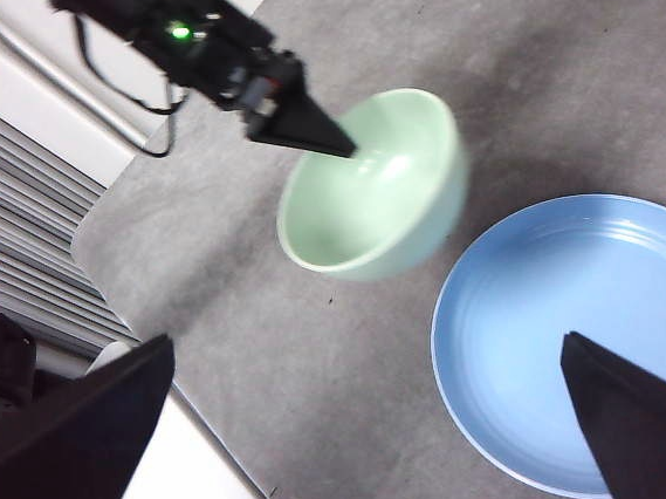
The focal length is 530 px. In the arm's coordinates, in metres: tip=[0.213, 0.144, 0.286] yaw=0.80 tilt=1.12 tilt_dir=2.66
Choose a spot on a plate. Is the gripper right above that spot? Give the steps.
Plate: pixel (619, 271)
Going straight down, the gripper lands: below the image
Gap right in the image ≈ 0.054 m
Gap up in the image ≈ 0.151 m
Image right, in the arm's axes = (cos(yaw), sin(yaw)) = (cos(0.80), sin(0.80)) = (0.697, 0.717)
Image up, in the arm's axes = (-sin(yaw), cos(yaw)) = (-0.717, 0.697)
Move = gap right · image right + gap up · image up = 0.054 · (0.697, 0.717) + 0.151 · (-0.717, 0.697) = (-0.071, 0.144) m
Target = tip + move = (0.213, 0.144) + (-0.071, 0.144) = (0.142, 0.288) m
Length of the move = √((-0.071)² + 0.144²) = 0.161 m
Lined up (within 0.02 m)? 0.161 ≥ 0.02, so no
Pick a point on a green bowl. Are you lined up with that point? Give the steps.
Green bowl: pixel (364, 216)
Going straight down, the gripper lands: below the image
Gap right in the image ≈ -0.107 m
Gap up in the image ≈ 0.211 m
Image right, in the arm's axes = (cos(yaw), sin(yaw)) = (cos(0.80), sin(0.80)) = (0.697, 0.717)
Image up, in the arm's axes = (-sin(yaw), cos(yaw)) = (-0.717, 0.697)
Move = gap right · image right + gap up · image up = -0.107 · (0.697, 0.717) + 0.211 · (-0.717, 0.697) = (-0.226, 0.070) m
Target = tip + move = (0.213, 0.144) + (-0.226, 0.070) = (-0.013, 0.214) m
Length of the move = √((-0.226)² + 0.070²) = 0.237 m
Lined up (within 0.02 m)? 0.237 ≥ 0.02, so no
